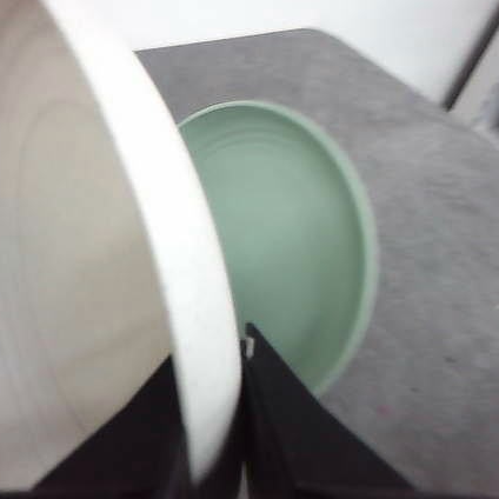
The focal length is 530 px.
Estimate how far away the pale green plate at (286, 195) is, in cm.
32.2
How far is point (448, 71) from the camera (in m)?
1.280
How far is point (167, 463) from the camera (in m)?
0.075
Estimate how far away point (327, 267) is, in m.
0.325
